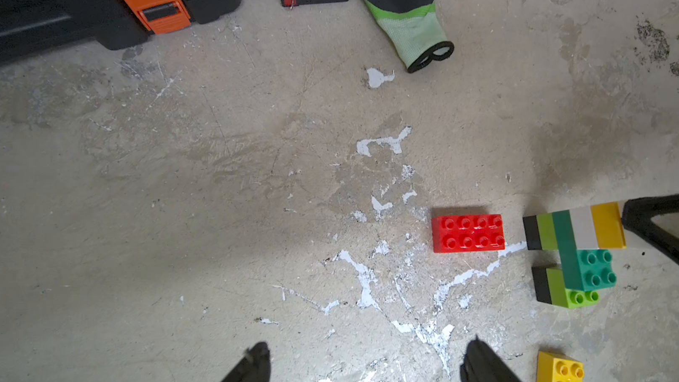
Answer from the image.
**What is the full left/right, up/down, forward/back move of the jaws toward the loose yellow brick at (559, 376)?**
Right: 0.167m / down: 0.162m / forward: 0.098m

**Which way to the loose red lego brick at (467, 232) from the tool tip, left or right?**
Right

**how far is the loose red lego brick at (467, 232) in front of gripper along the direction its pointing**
Approximately 0.158m

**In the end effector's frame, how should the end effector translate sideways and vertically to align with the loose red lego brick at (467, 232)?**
Right: 0.087m / down: 0.057m

